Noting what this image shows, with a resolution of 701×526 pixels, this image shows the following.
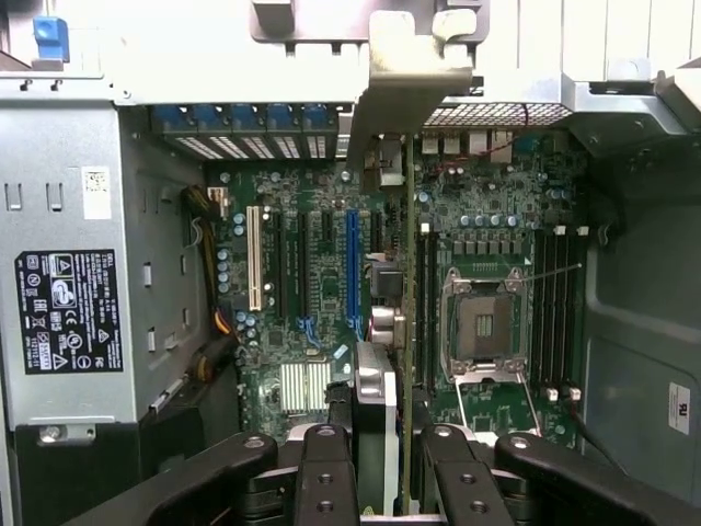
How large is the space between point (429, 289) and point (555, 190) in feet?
0.45

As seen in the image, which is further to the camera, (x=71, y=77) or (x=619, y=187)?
(x=619, y=187)

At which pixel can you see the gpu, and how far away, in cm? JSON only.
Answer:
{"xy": [376, 411], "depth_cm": 11.8}

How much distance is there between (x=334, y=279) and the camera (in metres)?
0.37

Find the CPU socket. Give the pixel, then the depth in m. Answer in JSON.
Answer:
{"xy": [482, 329], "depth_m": 0.378}

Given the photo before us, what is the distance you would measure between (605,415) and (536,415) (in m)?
0.06

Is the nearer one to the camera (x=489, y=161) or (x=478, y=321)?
(x=489, y=161)

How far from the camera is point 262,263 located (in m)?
0.36

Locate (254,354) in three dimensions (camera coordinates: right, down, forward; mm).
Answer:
(-81, 74, 371)

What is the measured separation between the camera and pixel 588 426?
0.38m

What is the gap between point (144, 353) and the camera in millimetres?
239

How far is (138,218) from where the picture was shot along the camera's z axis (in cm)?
23.4

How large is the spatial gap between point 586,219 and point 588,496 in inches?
13.49

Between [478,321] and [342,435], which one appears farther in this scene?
[478,321]

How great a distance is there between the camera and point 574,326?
14.99 inches

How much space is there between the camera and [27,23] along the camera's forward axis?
1.180 ft

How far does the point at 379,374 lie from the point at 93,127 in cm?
19.0

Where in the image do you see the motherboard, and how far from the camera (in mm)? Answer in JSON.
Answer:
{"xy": [318, 329], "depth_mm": 372}

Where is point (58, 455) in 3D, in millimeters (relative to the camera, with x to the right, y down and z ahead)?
(-154, 99, 226)

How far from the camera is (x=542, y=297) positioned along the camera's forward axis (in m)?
0.38
